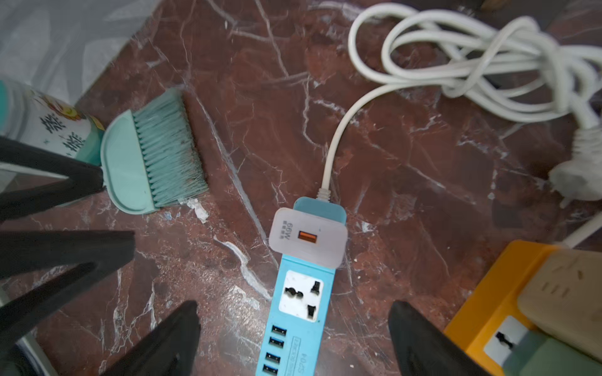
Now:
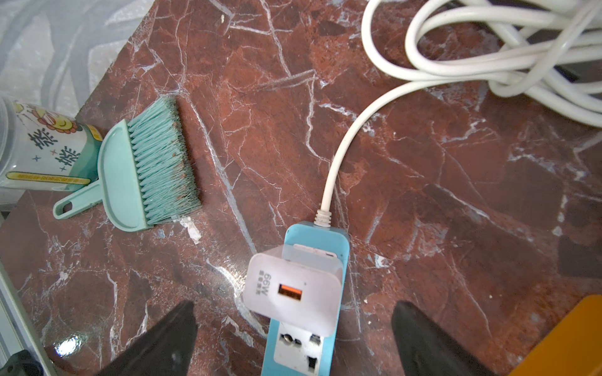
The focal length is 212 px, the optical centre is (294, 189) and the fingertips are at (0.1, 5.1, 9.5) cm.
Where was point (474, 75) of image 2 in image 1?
[431, 80]
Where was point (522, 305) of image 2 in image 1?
[470, 252]
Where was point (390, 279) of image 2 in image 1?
[374, 240]
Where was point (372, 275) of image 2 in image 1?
[360, 239]
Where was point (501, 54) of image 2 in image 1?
[449, 65]
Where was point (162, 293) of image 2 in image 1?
[169, 270]
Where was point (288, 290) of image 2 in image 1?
[305, 235]
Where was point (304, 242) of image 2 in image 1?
[309, 211]
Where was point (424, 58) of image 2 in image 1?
[395, 66]
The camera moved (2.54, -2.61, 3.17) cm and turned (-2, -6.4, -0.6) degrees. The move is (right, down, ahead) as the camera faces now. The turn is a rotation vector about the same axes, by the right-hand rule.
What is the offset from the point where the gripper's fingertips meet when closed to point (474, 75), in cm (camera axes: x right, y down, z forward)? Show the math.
In image 1: (431, 80)
Lens distortion: small, but non-square pixels can throw off triangulation
Depth ≈ 15.1 cm
Right of the camera ≈ 12.9 cm
Down from the camera ≈ -7.6 cm
Offset = (right, down, depth) − fingertips = (12.9, -7.6, 15.1) − (0.1, 5.1, 9.5) = (12.8, -12.7, 5.6) cm
Between the fingers? no
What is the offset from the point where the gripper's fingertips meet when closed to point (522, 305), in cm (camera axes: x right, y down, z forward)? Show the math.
In image 1: (470, 252)
Lens distortion: small
With the camera's turn undone = (470, 252) rotated by (2, 6.4, 0.6) degrees = (511, 253)
Parallax in y = 253 − 305 = -52 px
Pixels from centre = 253 − 189 = 64 px
Depth = (focal length × move down − pixels from centre × move ahead) / parallax = (212 × (-2.61) − 64 × 3.17) / (-52) = (-553.32 − 202.88) / (-52) = -756.2 / (-52) = 14.5 cm
Right of the camera ≈ 15.7 cm
Down from the camera ≈ 7.4 cm
Offset = (right, down, depth) − fingertips = (15.7, 7.4, 14.5) − (0.1, 5.1, 9.5) = (15.6, 2.3, 5.0) cm
Between the fingers? no
